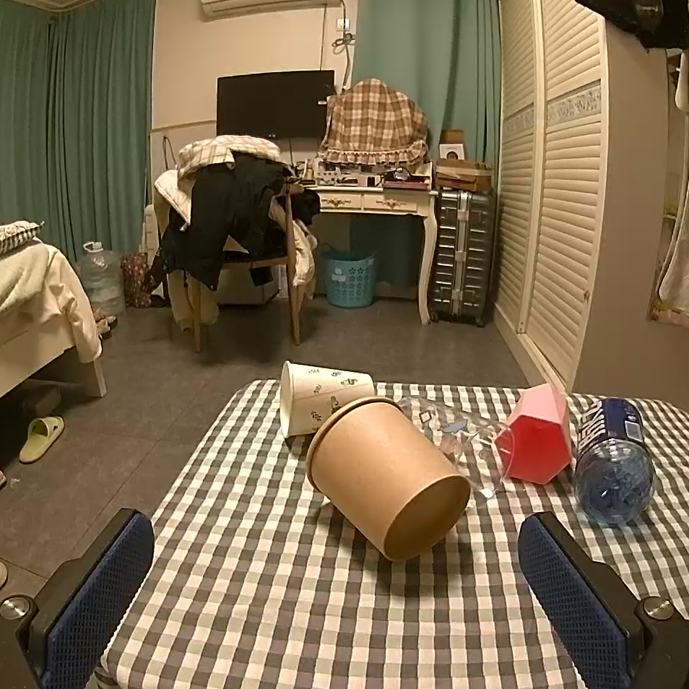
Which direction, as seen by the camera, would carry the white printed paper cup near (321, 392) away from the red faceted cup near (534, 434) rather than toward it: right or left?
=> Left
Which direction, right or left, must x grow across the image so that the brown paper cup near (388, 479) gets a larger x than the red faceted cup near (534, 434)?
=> Left
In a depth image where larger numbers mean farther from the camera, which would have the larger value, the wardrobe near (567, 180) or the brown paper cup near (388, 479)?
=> The wardrobe
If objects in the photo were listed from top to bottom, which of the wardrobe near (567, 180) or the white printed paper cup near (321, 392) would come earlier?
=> The wardrobe
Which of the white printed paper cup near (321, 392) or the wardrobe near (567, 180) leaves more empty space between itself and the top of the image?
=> The white printed paper cup
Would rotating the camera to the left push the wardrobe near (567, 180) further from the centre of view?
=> Yes
